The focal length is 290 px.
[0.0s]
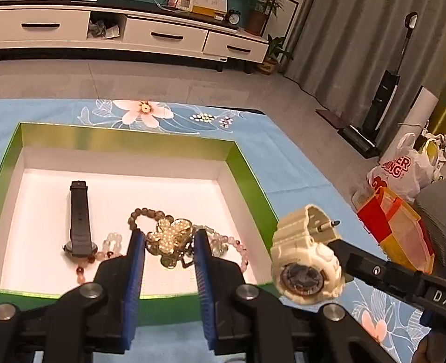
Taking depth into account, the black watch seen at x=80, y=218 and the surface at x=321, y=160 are 159.1 cm apart.
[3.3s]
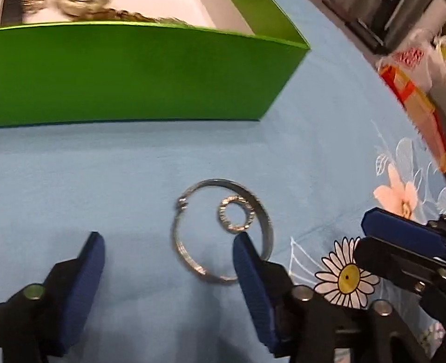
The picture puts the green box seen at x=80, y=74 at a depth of 12.2 cm.
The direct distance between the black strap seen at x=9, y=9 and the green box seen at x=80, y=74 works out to 11.6 cm.
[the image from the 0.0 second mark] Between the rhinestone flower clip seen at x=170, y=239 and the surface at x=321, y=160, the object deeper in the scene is the surface at x=321, y=160.
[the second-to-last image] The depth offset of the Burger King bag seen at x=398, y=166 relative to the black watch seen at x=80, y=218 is 79.7 cm.
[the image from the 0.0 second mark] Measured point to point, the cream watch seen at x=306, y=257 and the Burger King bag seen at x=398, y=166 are 115.0 cm apart.
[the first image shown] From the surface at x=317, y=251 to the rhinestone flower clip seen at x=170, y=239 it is 8.0 cm.
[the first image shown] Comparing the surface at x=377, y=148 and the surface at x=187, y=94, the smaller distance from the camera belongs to the surface at x=187, y=94.
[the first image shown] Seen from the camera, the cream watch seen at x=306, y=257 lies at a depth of 14.8 cm.
